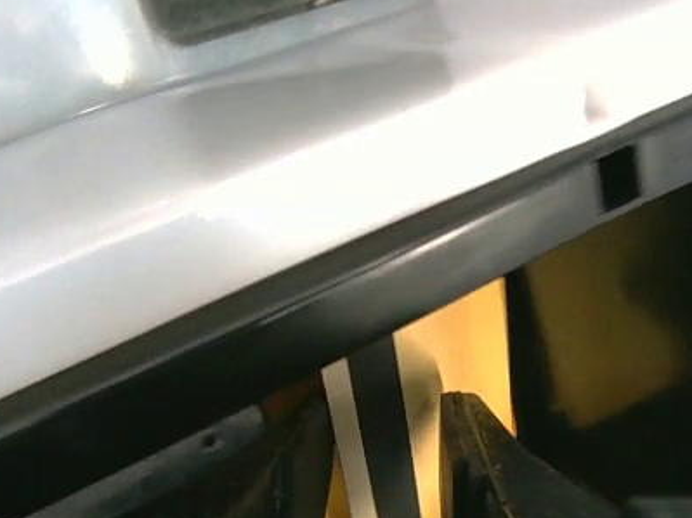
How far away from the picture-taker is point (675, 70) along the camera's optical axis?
83mm

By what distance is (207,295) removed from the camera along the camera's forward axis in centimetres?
7.2

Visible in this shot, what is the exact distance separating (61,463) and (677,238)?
97 millimetres

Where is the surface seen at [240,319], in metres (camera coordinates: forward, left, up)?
(0.071, 0.011, -0.006)

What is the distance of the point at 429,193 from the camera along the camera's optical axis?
0.08m

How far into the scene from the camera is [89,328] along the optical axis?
6.9cm

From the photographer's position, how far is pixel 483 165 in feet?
0.25

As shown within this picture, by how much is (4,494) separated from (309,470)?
0.06 metres

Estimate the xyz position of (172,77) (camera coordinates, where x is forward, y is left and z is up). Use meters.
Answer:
(0.133, 0.031, 0.033)

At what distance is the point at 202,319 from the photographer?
7.1cm

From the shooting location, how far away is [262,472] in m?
0.09

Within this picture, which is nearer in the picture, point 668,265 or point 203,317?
point 203,317

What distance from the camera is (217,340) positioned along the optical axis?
0.07m

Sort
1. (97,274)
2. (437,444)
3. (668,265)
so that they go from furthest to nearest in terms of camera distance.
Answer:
(437,444), (668,265), (97,274)

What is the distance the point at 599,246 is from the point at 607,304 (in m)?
0.01

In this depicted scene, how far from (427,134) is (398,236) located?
0.01 m

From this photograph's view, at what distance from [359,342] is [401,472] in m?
0.09

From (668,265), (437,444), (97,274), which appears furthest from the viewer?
(437,444)

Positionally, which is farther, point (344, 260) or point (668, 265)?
point (668, 265)

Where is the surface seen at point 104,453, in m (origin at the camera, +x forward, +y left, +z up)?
(0.070, 0.024, -0.020)

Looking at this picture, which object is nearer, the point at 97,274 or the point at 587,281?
the point at 97,274

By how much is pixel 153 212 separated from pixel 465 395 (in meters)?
0.08

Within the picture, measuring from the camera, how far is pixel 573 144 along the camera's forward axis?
81 millimetres
